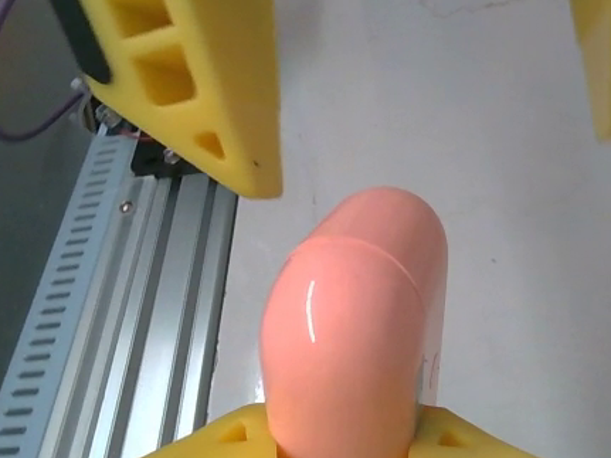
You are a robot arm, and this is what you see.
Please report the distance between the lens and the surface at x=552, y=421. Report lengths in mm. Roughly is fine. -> Approx. 247 mm
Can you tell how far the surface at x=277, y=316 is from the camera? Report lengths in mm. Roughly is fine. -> Approx. 69 mm
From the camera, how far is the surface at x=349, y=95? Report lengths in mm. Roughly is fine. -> Approx. 421 mm
